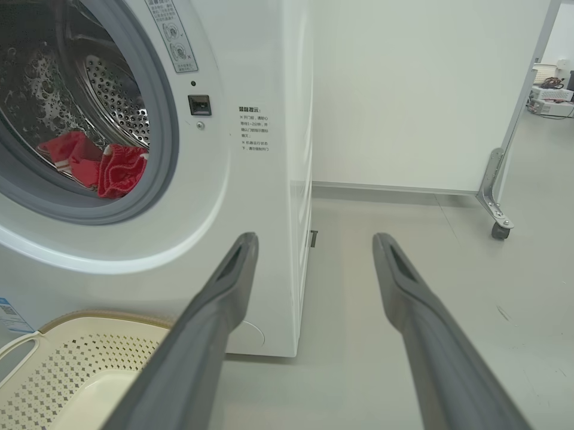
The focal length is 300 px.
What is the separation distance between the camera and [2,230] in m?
0.453

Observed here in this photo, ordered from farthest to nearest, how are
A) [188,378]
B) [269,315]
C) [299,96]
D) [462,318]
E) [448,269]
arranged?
[448,269], [462,318], [269,315], [299,96], [188,378]

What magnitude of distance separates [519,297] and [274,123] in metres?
0.750

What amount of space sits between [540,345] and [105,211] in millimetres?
841

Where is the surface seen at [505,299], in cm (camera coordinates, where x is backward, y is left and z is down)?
(-66.4, -53.5, 20.6)

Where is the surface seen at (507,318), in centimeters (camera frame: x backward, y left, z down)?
(-61.8, -50.5, 23.7)

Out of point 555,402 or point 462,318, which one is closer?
point 555,402

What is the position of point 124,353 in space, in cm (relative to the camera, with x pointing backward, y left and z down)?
(-52.1, 29.6, 25.2)

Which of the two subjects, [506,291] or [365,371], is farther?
[506,291]

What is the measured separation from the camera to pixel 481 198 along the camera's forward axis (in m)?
0.981

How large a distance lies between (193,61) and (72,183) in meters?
0.322

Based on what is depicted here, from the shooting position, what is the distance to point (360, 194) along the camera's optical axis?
1189mm

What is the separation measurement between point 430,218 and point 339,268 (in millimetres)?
435

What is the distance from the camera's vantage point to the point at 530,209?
3.375ft

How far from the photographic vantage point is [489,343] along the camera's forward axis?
564 millimetres

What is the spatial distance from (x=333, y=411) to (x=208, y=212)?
0.395 metres

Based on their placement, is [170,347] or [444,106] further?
[444,106]

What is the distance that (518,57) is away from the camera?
2.649ft

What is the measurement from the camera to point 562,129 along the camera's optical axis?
2069 mm

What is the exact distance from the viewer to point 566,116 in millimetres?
2563

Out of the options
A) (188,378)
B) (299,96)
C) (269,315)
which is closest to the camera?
(188,378)

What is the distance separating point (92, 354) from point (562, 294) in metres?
1.056

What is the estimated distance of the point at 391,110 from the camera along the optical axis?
919 millimetres
